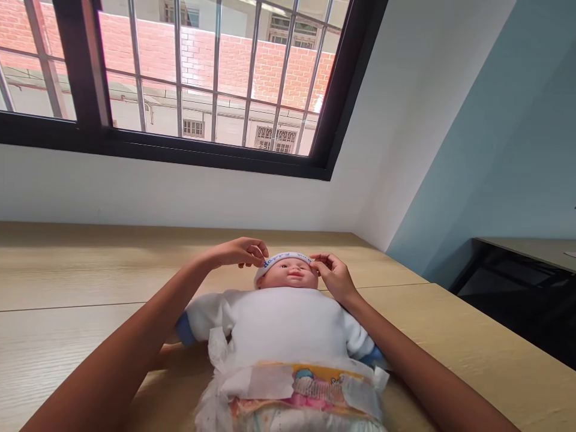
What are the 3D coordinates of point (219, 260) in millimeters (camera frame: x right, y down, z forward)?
(-103, 88, 293)

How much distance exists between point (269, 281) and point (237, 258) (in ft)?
0.247

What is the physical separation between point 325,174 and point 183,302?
2.185 feet

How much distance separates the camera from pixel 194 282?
270 millimetres

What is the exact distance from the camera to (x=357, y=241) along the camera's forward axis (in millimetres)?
768

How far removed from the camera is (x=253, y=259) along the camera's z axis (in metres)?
0.342

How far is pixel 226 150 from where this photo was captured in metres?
0.629

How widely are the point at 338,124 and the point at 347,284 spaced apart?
2.168ft

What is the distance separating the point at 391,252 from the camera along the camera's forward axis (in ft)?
2.378

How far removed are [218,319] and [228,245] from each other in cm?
13.1

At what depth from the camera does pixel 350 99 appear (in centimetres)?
62.9

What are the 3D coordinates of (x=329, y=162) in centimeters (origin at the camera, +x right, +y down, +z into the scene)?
(15.2, -26.2, 71.8)

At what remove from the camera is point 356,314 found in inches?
12.20

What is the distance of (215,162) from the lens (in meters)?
0.649

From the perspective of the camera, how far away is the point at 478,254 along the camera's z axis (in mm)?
1167

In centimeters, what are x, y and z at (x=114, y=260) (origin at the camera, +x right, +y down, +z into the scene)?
(-42.2, 14.3, 47.8)
